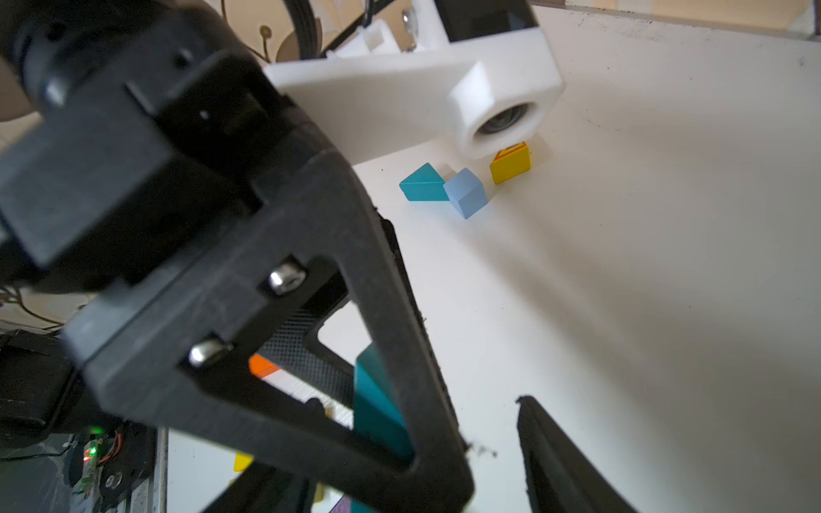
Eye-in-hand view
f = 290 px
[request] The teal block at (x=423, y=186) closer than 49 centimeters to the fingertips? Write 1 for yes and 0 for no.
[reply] 1
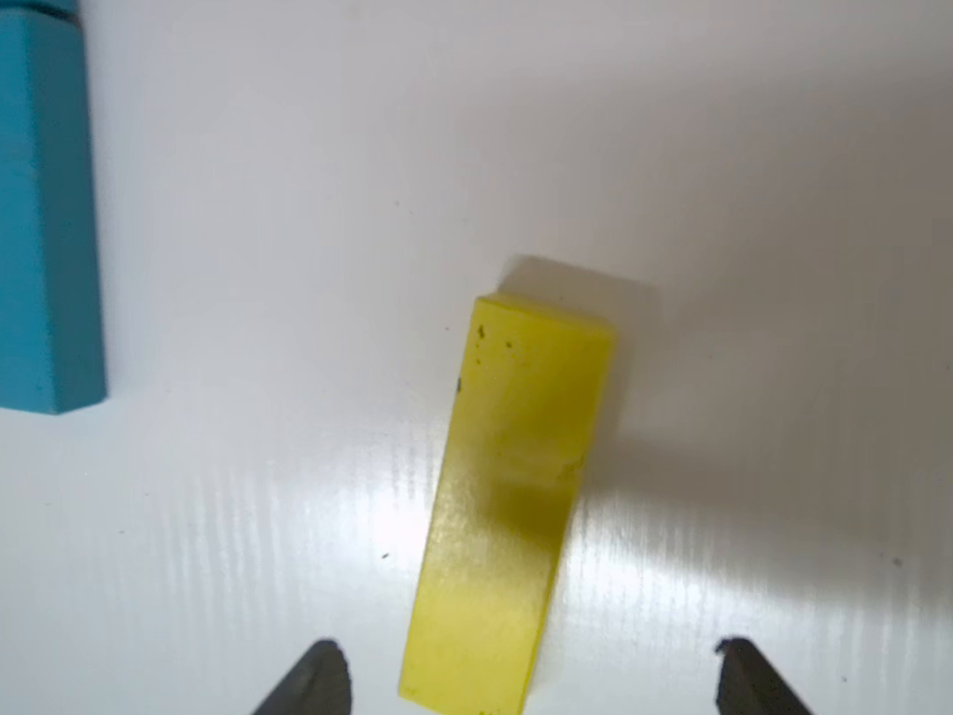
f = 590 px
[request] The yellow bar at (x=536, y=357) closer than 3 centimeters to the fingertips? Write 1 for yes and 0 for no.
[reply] 0
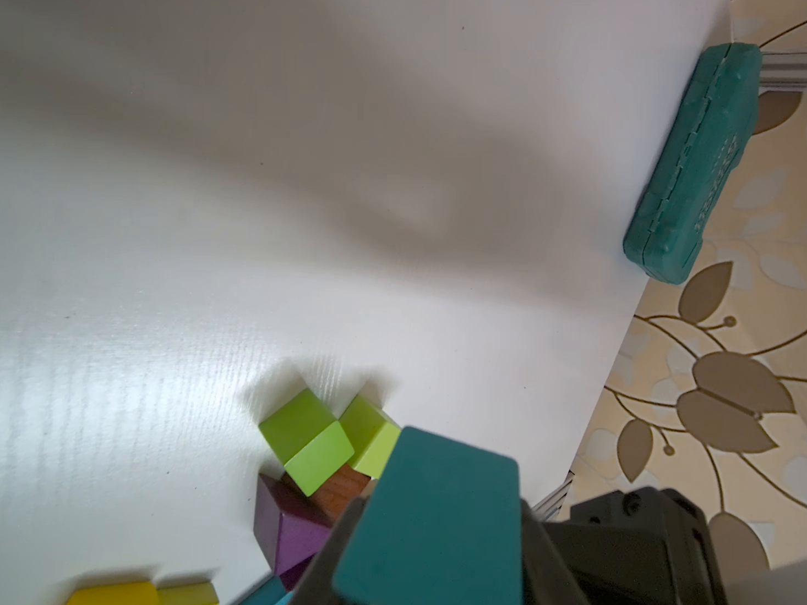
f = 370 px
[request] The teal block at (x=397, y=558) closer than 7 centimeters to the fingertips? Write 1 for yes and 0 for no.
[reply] 1
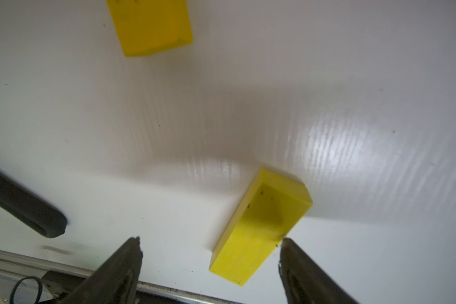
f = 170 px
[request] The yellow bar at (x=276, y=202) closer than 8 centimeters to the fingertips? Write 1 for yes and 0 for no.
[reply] 1
